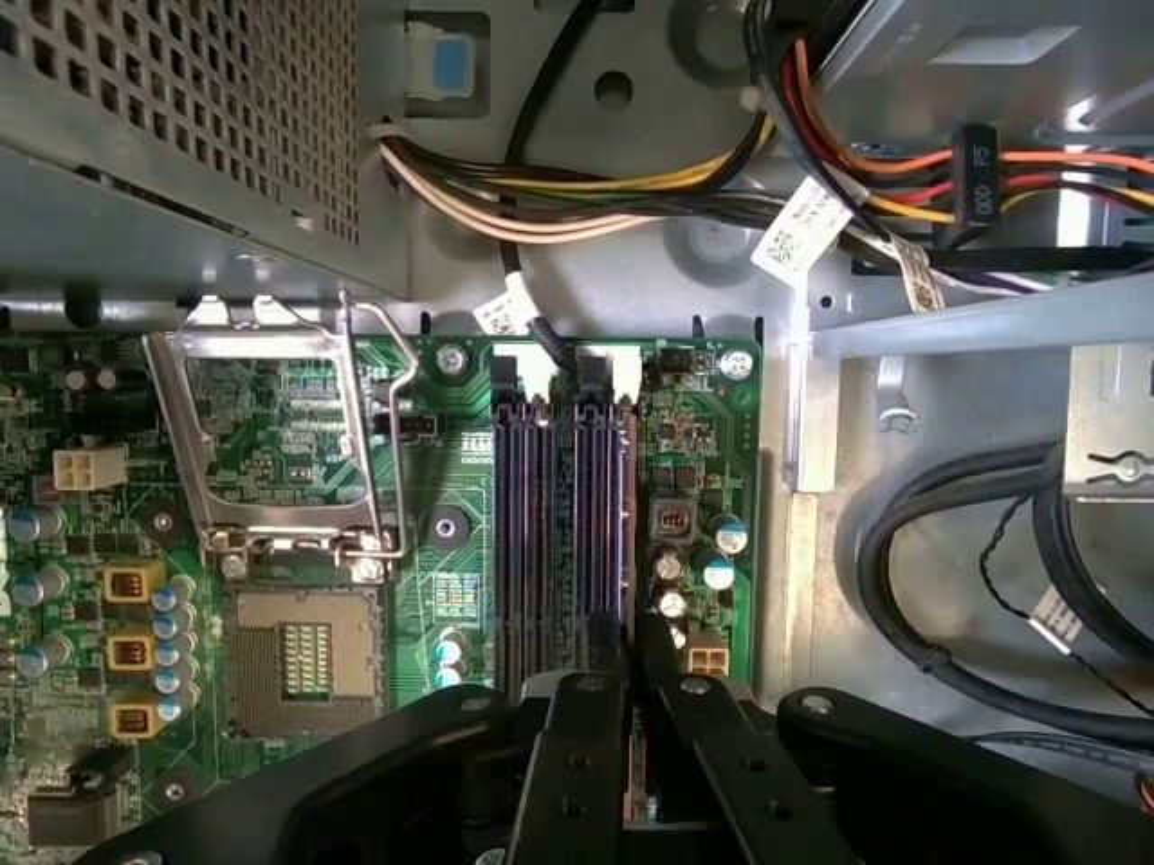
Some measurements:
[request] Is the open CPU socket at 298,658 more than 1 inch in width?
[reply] Yes
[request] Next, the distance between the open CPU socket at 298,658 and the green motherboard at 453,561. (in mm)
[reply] Approximately 50 millimetres
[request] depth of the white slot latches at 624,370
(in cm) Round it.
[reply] Approximately 16 centimetres
